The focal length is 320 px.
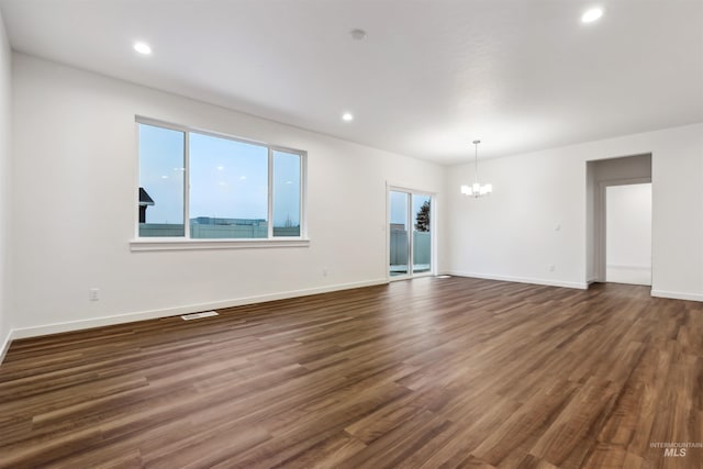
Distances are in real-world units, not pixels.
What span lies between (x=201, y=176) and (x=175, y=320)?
6.45 ft

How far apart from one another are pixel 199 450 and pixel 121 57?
372cm

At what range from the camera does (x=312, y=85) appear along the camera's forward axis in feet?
12.8

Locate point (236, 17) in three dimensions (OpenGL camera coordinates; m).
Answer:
(-0.95, 1.80, -2.68)

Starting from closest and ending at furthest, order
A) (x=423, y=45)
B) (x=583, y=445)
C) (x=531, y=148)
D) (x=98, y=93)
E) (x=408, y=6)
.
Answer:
1. (x=583, y=445)
2. (x=408, y=6)
3. (x=423, y=45)
4. (x=98, y=93)
5. (x=531, y=148)

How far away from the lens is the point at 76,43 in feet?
10.1

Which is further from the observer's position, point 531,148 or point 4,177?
point 531,148

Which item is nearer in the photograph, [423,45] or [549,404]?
[549,404]

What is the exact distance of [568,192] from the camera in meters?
6.48

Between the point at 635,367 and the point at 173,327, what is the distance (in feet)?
14.4

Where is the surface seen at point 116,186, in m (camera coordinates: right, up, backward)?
(-2.71, 0.56, -3.75)

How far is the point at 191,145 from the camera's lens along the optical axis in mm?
4477

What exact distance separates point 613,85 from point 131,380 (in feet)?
18.5

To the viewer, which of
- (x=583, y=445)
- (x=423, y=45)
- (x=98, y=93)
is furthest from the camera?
(x=98, y=93)

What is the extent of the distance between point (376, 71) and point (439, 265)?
5.73 m

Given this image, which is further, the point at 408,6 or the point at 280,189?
the point at 280,189

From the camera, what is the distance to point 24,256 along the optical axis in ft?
10.6

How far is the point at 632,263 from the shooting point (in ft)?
29.9

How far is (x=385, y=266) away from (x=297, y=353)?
13.7 ft

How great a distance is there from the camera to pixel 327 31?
2867 millimetres

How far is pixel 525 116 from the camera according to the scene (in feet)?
16.0

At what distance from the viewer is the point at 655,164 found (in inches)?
219

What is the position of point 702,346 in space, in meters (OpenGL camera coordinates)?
(3.32, -1.06, -3.07)
